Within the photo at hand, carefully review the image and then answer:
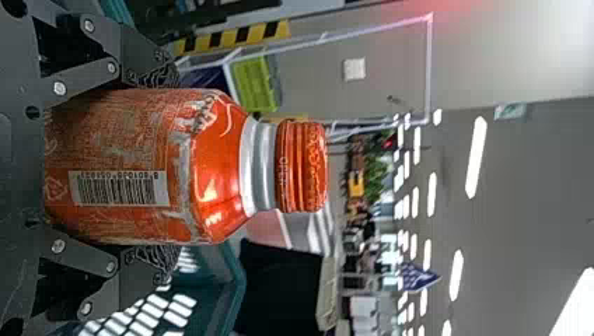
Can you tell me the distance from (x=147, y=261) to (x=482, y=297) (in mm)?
4149

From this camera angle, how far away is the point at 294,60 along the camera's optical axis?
1.98m

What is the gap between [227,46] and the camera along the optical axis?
1976 mm

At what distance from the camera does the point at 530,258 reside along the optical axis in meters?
2.64

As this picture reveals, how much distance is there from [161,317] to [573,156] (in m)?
2.82

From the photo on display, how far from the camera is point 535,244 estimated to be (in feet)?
8.46

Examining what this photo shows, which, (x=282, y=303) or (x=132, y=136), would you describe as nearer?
(x=132, y=136)

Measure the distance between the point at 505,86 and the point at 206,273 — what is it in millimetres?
2083

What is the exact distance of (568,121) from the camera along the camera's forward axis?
221.8cm

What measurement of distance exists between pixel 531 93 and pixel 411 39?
814 millimetres

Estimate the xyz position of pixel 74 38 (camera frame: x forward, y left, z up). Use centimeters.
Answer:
(11.3, 8.3, 4.8)

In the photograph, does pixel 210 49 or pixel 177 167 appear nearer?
pixel 177 167

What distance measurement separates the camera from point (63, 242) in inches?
4.06

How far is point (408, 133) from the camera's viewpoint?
5948mm

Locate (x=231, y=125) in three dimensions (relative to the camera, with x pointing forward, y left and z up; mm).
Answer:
(122, 26, 17)

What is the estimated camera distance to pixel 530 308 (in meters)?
2.64

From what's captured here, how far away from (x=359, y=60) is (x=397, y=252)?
4622 millimetres

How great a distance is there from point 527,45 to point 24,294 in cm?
223.7

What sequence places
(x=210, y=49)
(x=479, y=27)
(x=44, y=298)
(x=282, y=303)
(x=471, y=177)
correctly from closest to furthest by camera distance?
(x=44, y=298) → (x=479, y=27) → (x=210, y=49) → (x=282, y=303) → (x=471, y=177)

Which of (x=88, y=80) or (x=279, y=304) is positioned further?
(x=279, y=304)

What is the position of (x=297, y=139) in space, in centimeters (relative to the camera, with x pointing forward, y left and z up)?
(12.7, 0.0, 1.1)

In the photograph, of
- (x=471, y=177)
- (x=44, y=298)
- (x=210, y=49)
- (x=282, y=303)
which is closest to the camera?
(x=44, y=298)

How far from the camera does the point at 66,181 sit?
0.12 m
